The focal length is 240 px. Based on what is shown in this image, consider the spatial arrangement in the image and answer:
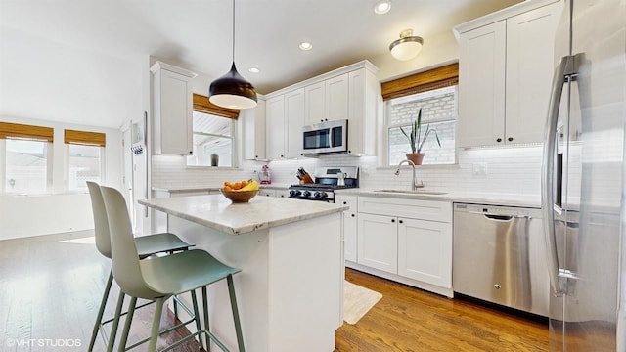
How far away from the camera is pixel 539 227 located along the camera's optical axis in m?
1.74

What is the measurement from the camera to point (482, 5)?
2.28m

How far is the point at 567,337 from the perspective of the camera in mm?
761

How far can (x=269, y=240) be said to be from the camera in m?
1.09

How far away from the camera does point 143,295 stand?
0.95m

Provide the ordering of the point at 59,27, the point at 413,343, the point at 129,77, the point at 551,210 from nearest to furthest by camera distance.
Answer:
the point at 551,210 → the point at 413,343 → the point at 59,27 → the point at 129,77

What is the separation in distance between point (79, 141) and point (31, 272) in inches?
129

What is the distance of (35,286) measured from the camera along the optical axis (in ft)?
7.92

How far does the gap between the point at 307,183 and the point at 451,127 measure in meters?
2.05

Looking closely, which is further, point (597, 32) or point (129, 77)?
point (129, 77)

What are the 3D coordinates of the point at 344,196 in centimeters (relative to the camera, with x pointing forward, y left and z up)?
(281, -37, -23)

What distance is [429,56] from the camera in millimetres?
2775

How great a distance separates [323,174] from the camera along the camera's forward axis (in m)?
3.63

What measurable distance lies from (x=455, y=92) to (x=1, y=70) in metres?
5.76

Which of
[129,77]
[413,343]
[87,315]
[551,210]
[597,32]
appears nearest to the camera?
[597,32]

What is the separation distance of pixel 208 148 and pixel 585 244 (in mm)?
4223

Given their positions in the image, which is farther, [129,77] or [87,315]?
[129,77]

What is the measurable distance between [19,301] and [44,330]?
760 millimetres

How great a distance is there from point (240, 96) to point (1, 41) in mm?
3189

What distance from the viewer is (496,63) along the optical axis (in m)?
2.14

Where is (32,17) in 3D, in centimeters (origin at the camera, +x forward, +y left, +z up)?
(235, 271, 154)

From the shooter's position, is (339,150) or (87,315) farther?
(339,150)

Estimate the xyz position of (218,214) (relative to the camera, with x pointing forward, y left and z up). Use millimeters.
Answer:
(1205, 469, -192)
